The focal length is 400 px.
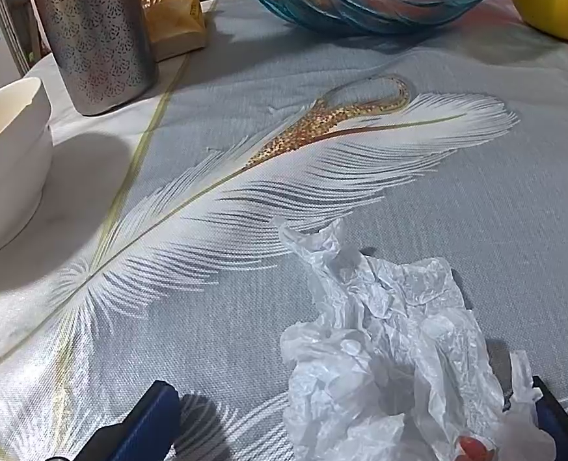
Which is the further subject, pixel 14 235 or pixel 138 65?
pixel 138 65

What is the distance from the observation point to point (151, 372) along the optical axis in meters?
0.12

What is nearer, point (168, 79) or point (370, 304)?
point (370, 304)

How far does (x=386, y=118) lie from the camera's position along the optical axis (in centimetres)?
19.2

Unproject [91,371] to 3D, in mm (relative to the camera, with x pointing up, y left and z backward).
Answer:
(-47, 70, -124)

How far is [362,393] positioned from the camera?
0.09 m

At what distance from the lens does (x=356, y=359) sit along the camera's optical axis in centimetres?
9.4

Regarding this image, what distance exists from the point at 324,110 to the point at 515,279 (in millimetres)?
125

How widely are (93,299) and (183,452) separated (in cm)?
7.2

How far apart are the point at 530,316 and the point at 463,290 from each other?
1.02 inches

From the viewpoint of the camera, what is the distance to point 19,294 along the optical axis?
154 mm

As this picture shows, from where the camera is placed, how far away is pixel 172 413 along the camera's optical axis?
0.340 ft

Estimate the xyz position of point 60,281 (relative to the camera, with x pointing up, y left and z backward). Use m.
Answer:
(-0.019, 0.098, -0.155)

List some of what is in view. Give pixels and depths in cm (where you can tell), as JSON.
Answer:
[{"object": "yellow packet", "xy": [171, 12], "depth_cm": 28.4}, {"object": "crumpled white plastic bag", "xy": [399, 408]}, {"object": "grey feather-print tablecloth", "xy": [229, 168], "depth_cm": 18.1}]

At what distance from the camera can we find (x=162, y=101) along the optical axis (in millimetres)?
250

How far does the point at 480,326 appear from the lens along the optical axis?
0.379ft

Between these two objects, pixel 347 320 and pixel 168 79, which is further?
pixel 168 79

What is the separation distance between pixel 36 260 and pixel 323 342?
146 millimetres
